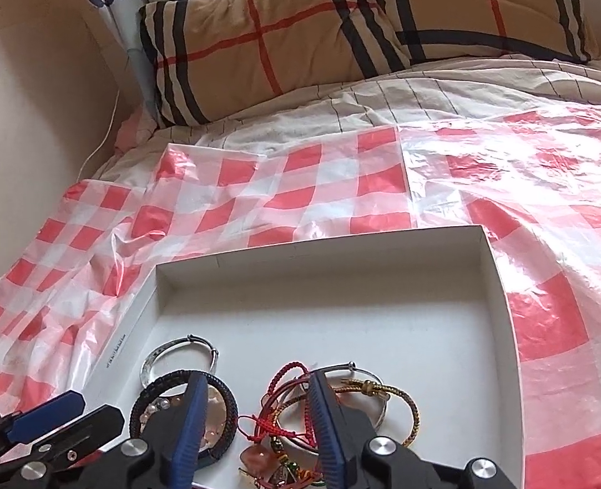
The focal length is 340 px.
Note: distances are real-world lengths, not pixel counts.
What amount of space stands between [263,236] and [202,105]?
602 millimetres

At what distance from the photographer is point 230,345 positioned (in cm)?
24.9

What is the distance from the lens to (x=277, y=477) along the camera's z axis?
15.3 centimetres

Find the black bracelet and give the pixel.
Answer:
(222, 393)

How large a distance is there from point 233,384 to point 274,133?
523 millimetres

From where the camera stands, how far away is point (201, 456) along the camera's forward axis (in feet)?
0.557

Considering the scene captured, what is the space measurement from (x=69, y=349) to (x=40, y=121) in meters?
0.818

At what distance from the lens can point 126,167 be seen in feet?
2.587

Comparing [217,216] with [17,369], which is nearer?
[17,369]

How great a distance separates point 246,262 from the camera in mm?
286

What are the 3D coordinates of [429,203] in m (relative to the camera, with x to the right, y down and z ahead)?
(0.127, -0.044, 0.319)

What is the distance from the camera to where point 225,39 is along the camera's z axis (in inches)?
27.83

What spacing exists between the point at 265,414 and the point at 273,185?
0.352 meters

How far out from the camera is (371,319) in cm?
22.9

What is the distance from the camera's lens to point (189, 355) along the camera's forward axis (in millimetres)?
254

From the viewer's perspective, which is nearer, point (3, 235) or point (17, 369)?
point (17, 369)

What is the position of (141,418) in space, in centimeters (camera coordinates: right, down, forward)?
(-10.8, 11.7, 19.4)

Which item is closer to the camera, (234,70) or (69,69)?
(234,70)

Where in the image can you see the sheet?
[590,204]
